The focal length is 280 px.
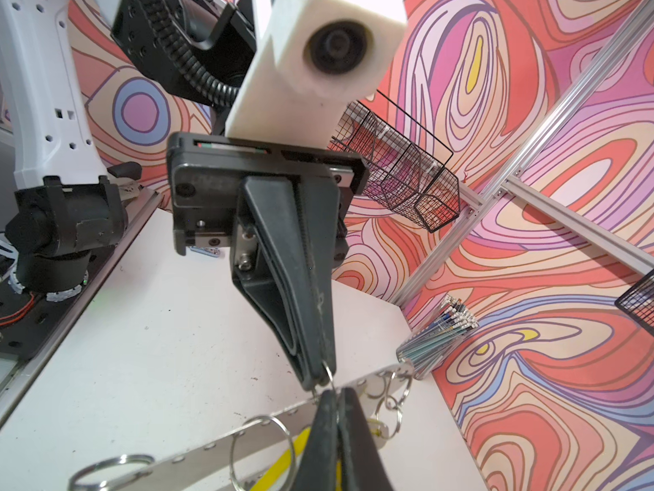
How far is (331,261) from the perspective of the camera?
0.12m

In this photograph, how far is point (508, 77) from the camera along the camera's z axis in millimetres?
641

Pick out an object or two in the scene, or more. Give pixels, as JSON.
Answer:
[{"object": "keys", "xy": [380, 429]}]

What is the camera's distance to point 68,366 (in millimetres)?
320

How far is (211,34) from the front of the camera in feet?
0.62

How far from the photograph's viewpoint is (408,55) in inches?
23.04

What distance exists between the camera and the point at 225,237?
6.43 inches

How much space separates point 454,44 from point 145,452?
80.7 cm

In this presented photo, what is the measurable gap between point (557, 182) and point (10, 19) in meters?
0.93

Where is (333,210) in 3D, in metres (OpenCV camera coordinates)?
(0.003, -0.015, 0.130)

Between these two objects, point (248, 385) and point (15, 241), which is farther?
point (248, 385)

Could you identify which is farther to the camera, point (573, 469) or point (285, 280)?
point (573, 469)

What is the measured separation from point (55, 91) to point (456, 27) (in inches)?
26.40

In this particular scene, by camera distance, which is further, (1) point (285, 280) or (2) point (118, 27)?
(2) point (118, 27)

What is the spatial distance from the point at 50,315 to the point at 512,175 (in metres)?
0.95

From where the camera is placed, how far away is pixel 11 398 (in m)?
0.28

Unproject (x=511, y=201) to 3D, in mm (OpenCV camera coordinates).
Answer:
(491, -110, 739)

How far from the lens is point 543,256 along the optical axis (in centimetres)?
63.1
